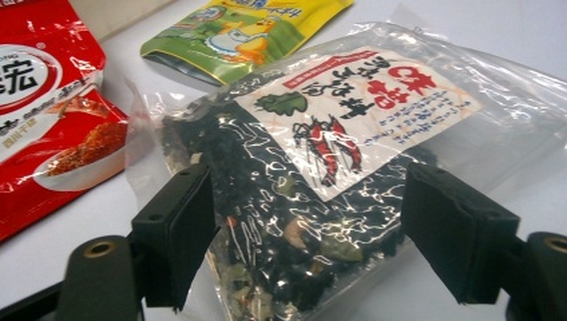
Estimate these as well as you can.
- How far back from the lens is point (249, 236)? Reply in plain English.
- Maybe 12.3 cm.
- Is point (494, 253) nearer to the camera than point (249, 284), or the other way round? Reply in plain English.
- I'd say point (494, 253).
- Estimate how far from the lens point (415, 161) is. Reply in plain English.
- 14.5 cm from the camera.
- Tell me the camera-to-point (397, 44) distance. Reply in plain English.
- Roughly 22.0 cm.
